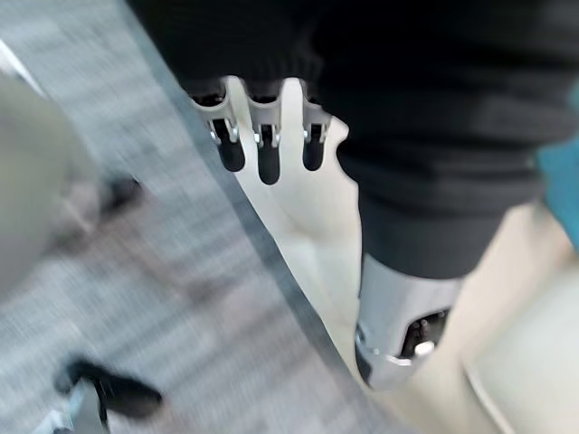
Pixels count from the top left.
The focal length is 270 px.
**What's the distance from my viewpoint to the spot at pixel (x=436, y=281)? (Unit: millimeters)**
66 millimeters

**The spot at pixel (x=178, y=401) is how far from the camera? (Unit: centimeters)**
57.8 centimeters

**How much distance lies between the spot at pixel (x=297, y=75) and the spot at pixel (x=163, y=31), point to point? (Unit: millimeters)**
32 millimeters

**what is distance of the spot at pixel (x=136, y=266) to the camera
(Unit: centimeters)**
57.8 centimeters

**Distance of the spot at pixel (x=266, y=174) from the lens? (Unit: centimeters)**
18.9 centimeters

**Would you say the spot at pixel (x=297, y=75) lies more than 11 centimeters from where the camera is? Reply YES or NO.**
NO

